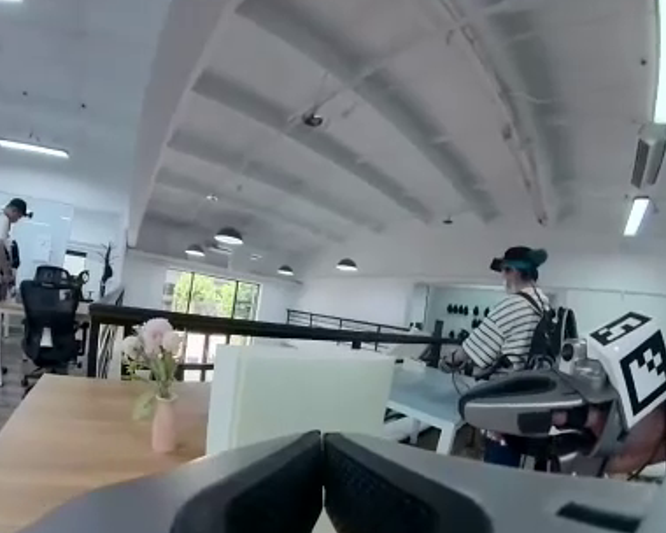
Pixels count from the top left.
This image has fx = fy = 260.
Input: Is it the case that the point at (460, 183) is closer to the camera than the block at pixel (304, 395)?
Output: No
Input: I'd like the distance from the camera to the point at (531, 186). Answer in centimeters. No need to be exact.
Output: 350cm
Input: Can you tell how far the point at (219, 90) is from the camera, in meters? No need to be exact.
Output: 2.96m
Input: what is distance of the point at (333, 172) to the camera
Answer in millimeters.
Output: 4968mm
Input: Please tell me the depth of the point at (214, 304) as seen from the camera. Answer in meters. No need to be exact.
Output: 5.88m
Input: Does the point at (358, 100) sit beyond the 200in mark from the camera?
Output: No
